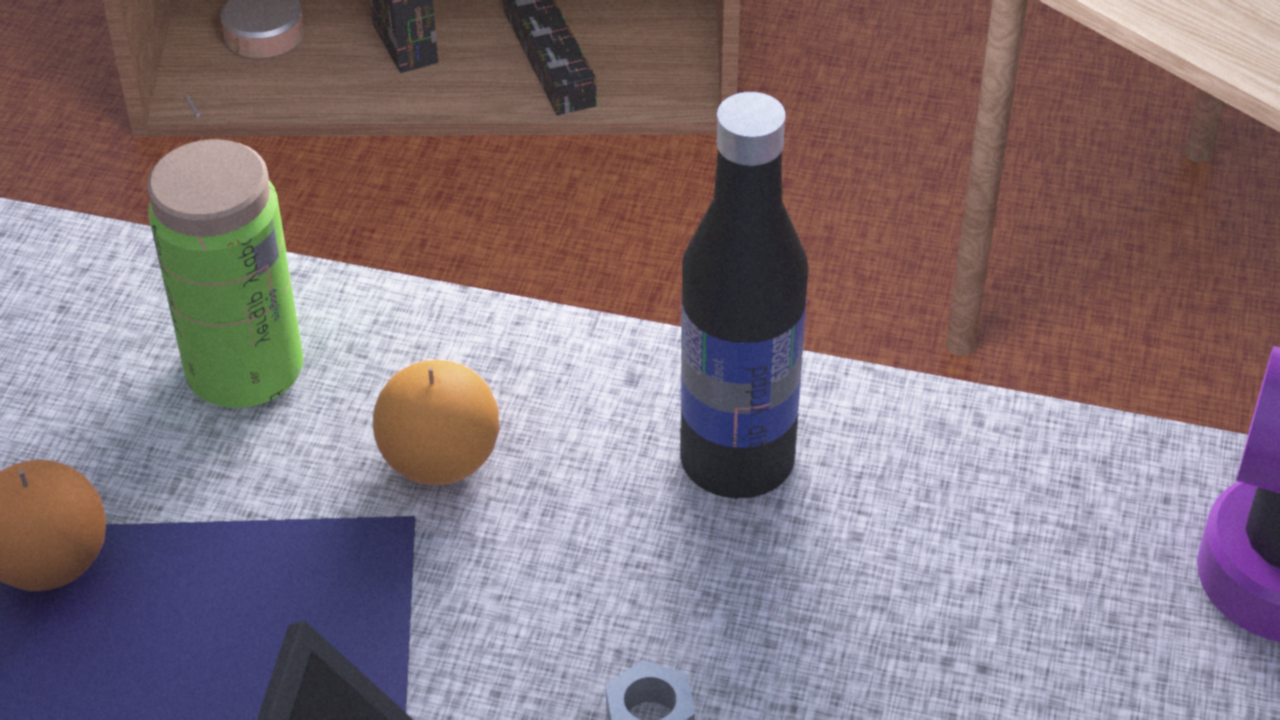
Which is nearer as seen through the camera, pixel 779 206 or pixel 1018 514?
pixel 779 206

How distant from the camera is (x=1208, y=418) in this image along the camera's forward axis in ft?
6.667

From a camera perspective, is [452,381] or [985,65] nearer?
[452,381]

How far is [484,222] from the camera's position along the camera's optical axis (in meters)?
2.215

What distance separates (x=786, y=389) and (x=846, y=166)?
3.943 feet

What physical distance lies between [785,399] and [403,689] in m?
0.232

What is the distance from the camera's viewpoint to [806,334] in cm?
210.7

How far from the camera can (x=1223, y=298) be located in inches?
84.12

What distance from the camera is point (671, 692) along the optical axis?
104.1 cm

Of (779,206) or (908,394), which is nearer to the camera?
(779,206)

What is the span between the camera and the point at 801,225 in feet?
7.249

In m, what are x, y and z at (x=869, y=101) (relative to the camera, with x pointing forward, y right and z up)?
(2.338, 0.240, 0.270)

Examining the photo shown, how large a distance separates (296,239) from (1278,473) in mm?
1356

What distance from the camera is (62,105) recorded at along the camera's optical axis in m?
2.341

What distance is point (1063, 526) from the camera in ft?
3.698

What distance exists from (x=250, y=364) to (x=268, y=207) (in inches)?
3.63

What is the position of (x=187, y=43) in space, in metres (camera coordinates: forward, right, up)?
(2.385, -0.482, 0.337)
